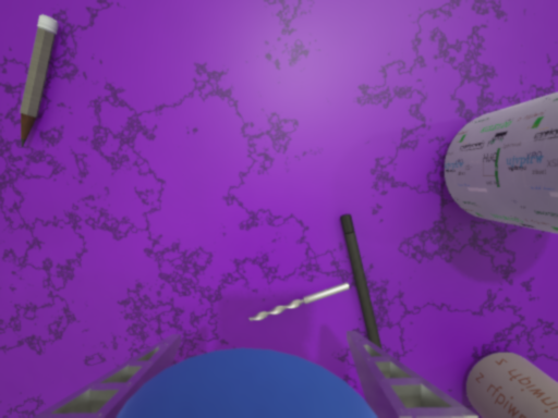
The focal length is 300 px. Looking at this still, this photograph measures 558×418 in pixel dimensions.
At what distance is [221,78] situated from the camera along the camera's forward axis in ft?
0.675

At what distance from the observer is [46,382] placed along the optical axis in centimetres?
23.0

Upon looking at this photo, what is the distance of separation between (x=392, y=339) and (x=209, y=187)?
0.178 meters

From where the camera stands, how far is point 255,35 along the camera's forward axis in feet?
0.664

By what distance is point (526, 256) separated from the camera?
0.218 meters

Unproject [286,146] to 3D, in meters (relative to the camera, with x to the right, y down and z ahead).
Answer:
(0.005, -0.044, 0.210)

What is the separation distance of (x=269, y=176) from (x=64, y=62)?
16.1cm

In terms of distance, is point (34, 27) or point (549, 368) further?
point (549, 368)

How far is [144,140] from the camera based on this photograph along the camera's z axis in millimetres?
210

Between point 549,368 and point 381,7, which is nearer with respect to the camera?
point 381,7

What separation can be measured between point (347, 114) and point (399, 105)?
0.037 metres

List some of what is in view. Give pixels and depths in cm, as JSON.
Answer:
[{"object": "pencil", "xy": [37, 74], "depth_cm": 19.8}, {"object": "pen", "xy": [360, 279], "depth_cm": 21.2}]

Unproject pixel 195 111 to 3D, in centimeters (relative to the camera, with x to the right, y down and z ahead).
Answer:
(-5.8, -6.8, 20.8)

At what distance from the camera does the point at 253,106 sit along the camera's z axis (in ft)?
0.680

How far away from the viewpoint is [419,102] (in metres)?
0.206

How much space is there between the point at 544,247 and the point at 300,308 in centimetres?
18.4

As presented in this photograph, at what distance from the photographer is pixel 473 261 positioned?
218mm
